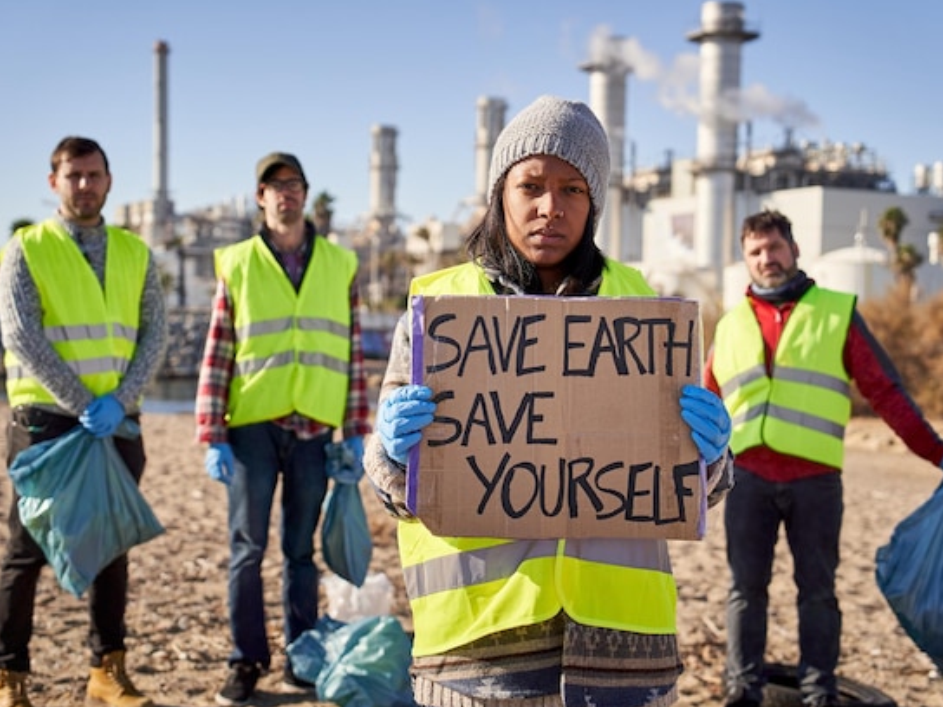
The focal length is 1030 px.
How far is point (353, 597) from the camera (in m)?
4.57
